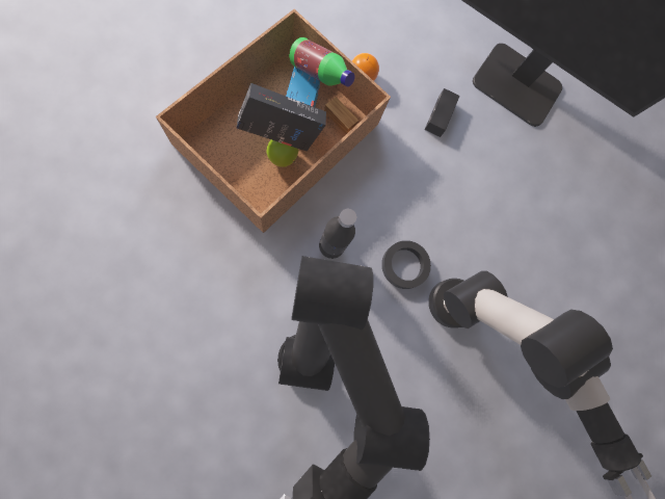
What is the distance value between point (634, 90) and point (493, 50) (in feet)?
1.165

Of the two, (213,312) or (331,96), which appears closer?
(213,312)

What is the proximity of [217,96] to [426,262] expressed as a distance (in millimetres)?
613

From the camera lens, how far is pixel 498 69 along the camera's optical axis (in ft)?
3.473

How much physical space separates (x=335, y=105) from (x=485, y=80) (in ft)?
1.399

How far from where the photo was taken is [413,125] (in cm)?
100.1

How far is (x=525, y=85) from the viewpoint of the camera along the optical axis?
105.8cm

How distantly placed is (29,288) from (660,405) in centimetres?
143.1

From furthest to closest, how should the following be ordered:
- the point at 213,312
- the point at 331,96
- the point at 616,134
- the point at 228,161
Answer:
the point at 616,134
the point at 331,96
the point at 228,161
the point at 213,312

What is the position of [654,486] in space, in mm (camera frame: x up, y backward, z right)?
(-532, -883, 724)

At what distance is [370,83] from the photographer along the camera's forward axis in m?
0.880

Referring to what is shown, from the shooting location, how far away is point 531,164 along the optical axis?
1.020 meters

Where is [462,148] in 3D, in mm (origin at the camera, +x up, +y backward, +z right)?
(260, -1005, 334)

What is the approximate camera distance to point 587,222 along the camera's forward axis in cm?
100.4

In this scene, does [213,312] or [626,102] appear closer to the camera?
[213,312]

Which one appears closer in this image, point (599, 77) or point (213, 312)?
point (213, 312)

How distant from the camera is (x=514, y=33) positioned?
0.948 m

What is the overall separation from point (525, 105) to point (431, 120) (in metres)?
0.285

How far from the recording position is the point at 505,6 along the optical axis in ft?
2.979

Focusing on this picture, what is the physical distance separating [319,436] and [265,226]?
45.8 centimetres

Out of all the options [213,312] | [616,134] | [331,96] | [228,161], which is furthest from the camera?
[616,134]

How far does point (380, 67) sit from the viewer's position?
102.6 cm

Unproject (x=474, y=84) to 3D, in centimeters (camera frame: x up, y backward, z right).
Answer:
(43.8, -104.4, 37.8)
